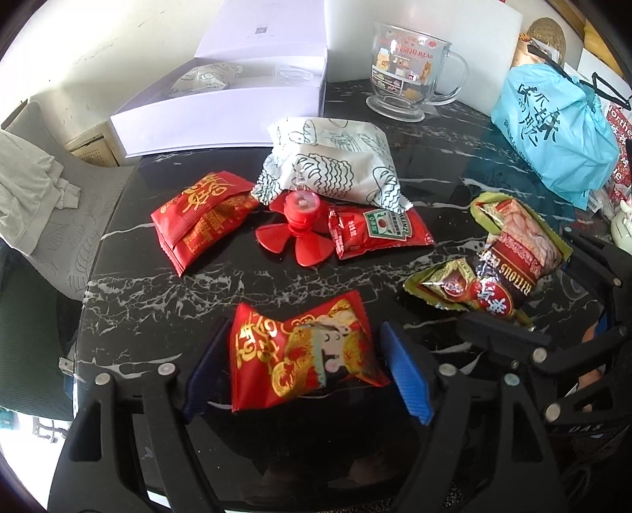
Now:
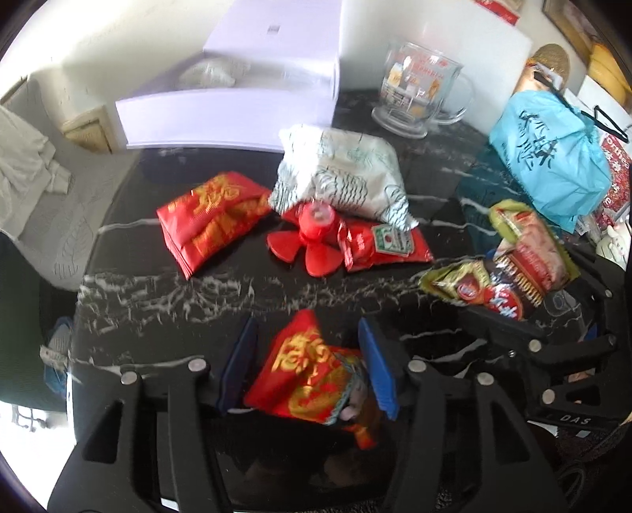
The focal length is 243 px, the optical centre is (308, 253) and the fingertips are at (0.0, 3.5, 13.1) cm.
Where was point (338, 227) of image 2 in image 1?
[327, 215]
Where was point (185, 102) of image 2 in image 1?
[176, 107]
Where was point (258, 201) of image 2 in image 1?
[246, 196]
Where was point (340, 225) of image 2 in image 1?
[330, 212]
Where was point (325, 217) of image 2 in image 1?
[310, 204]
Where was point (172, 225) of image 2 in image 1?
[164, 225]
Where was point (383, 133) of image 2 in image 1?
[375, 120]
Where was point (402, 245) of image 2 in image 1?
[398, 229]
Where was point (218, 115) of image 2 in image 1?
[207, 117]
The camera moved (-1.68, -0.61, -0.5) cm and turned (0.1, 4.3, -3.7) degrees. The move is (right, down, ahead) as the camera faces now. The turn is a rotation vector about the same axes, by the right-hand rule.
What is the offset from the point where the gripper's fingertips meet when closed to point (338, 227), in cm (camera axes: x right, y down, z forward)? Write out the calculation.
Match in image 1: (327, 215)
Lens distortion: small
Without the rotation = (327, 215) rotated by (-0.1, -4.3, 3.7) degrees = (311, 216)
Shift in x = 311 − 338 = -27 px
Pixels from centre = 311 − 308 = 3 px
Depth = (focal length × move right − pixels from centre × move ahead) / shift = (243 × (-1.68) − 3 × (-0.5)) / (-27) = (-408.24 − (-1.5)) / (-27) = -406.74 / (-27) = 15.1 cm
Right of the camera = (x − centre x) × depth / focal length = (338 − 308) × 15.1 / 243 = 1.9 cm
Down from the camera = (y − centre y) × depth / focal length = (227 − 253) × 15.1 / 243 = -1.6 cm
From the fingertips = (right, down, depth) − fingertips = (1.9, -1.6, 15.1) − (0.0, 3.5, 13.1) = (1.9, -5.1, 2.0) cm
If I closed now, would that point be between the fingertips? no
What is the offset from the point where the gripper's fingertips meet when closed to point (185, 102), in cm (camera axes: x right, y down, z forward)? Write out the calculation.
Match in image 1: (176, 107)
Lens distortion: too large to triangulate
Depth by eye ≈ 16.2 cm
Right of the camera ≈ -10.8 cm
Down from the camera ≈ -13.2 cm
From the fingertips = (right, down, depth) − fingertips = (-10.8, -13.2, 16.2) − (0.0, 3.5, 13.1) = (-10.8, -16.7, 3.1) cm
If I closed now, would that point be between the fingertips? no
